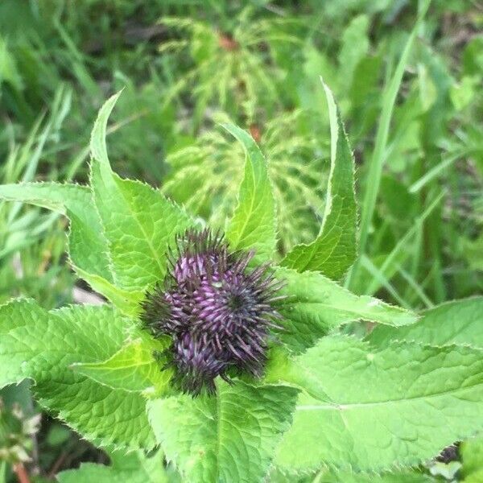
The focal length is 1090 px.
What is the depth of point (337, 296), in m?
0.31
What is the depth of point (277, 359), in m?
0.32
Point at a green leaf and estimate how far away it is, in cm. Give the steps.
Location: (335, 213)
Edges: (325, 274), (328, 89)
Span in the image = sqrt((328 - 325)**2 + (274 - 89)**2) = 185 px
Real span ~ 5.5 cm
Distance = focal length * real span / span in the image = 1090 * 5.5 / 185 = 32.4 cm
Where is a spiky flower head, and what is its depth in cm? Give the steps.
Location: (212, 311)
Edges: (207, 229), (213, 390)
Span in the image = sqrt((213 - 207)**2 + (390 - 229)**2) = 161 px
Real span ~ 4.6 cm
Distance = focal length * real span / span in the image = 1090 * 4.6 / 161 = 31.1 cm
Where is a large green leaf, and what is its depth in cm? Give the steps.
Location: (131, 216)
Edges: (99, 112), (154, 282)
Span in the image = sqrt((154 - 99)**2 + (282 - 112)**2) = 179 px
Real span ~ 5.5 cm
Distance = focal length * real span / span in the image = 1090 * 5.5 / 179 = 33.5 cm
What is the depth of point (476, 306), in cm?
41.7
